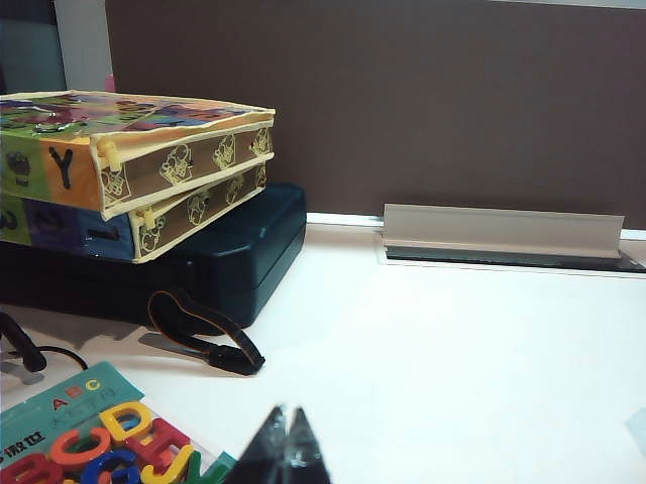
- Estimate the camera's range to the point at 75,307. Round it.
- 46 centimetres.
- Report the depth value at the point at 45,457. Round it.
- 26 centimetres.
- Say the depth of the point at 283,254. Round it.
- 53 centimetres.
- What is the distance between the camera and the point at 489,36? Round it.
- 64 centimetres.
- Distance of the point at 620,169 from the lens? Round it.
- 71 centimetres.
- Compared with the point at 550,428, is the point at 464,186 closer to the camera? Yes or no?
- No.
